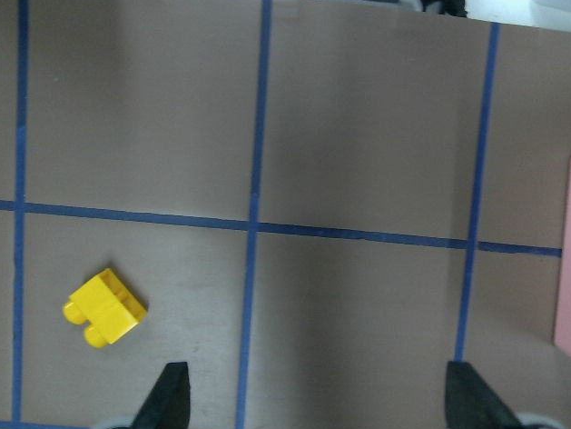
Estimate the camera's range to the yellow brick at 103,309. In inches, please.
approx. 16.4 inches
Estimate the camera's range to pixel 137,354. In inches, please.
approx. 17.8 inches
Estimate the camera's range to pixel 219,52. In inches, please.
approx. 17.0 inches
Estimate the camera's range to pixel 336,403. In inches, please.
approx. 18.5 inches
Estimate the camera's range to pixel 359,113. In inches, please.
approx. 17.5 inches
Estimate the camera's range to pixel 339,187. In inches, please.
approx. 17.7 inches
